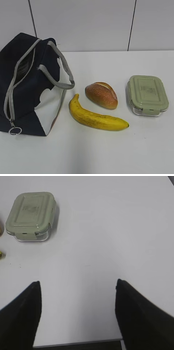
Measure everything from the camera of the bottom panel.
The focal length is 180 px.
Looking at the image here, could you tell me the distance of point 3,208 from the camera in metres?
0.513

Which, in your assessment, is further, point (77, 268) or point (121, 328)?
point (77, 268)

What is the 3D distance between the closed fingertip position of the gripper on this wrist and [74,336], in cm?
22.6

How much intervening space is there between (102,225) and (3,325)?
0.410 m

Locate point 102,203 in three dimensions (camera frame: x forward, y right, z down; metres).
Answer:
(0.503, 0.044, -0.171)

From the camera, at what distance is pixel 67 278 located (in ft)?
1.249

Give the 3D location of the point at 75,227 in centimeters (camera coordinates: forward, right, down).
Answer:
(45.9, -3.1, -9.4)

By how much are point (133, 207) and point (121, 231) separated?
95 millimetres

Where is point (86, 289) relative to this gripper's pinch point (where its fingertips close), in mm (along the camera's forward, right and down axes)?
(243, 6, 33)

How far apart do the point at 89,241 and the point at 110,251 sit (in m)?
0.056

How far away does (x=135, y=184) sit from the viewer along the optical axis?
21.23 inches

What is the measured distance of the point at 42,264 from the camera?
0.401 m

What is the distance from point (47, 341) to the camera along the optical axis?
318 mm

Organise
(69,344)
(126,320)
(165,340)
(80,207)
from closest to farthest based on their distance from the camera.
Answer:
(165,340), (126,320), (69,344), (80,207)

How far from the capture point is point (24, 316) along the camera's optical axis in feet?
0.287

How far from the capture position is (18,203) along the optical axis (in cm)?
43.1

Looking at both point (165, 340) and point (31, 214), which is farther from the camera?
point (31, 214)

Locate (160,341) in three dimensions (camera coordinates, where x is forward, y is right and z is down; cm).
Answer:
(6.3, 2.5, 2.7)

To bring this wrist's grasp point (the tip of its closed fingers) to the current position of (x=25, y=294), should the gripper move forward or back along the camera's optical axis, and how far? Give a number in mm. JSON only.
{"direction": "back", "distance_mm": 25}

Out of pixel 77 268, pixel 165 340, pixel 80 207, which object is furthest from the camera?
pixel 80 207

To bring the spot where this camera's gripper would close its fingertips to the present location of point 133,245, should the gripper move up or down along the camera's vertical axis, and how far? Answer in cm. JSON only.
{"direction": "up", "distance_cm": 6.1}

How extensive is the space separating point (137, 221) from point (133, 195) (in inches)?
4.08

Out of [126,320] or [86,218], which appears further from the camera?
[86,218]

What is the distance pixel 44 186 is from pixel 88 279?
1.198ft

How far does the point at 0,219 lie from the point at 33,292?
1.524ft

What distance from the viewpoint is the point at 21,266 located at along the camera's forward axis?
15.86 inches

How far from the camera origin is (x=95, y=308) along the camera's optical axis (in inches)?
13.54
